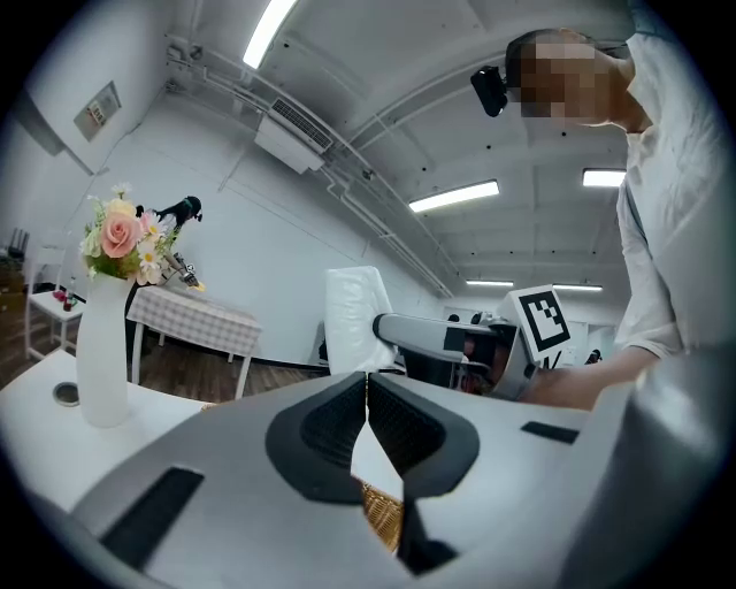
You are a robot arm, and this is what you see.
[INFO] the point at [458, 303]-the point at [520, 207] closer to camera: The point at [520, 207].
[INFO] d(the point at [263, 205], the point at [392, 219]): 240 centimeters.
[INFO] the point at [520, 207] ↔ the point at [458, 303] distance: 361 centimeters.
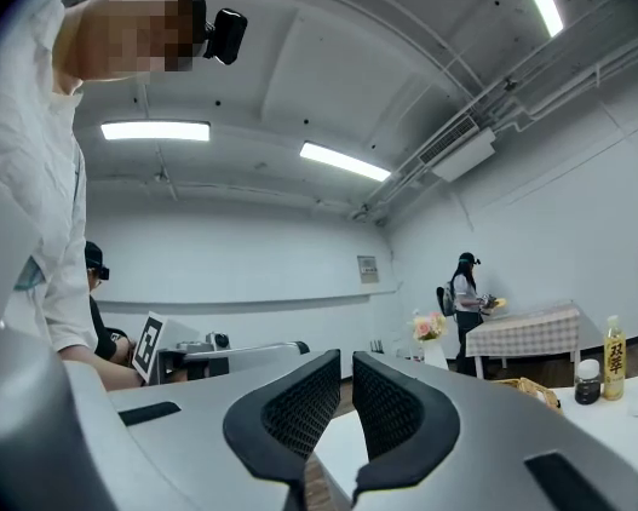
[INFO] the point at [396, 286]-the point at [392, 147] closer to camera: The point at [392, 147].
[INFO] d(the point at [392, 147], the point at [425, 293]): 245 centimeters.
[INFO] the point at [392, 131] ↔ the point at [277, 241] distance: 229 centimeters.
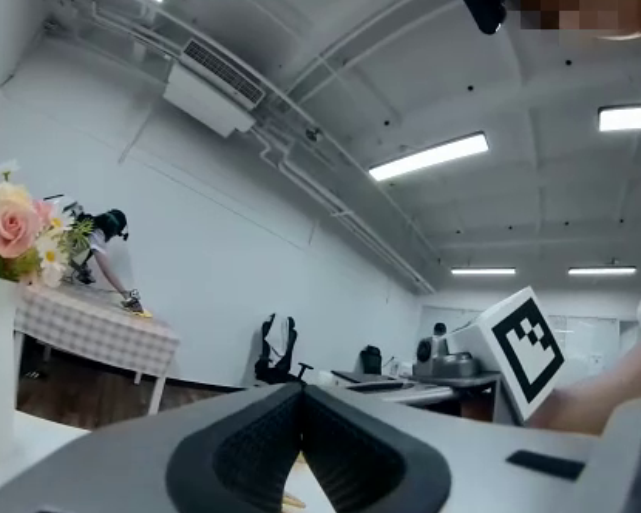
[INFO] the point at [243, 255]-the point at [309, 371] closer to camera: The point at [243, 255].
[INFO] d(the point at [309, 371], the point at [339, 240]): 212 centimeters.
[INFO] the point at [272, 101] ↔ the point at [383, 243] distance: 259 centimeters.
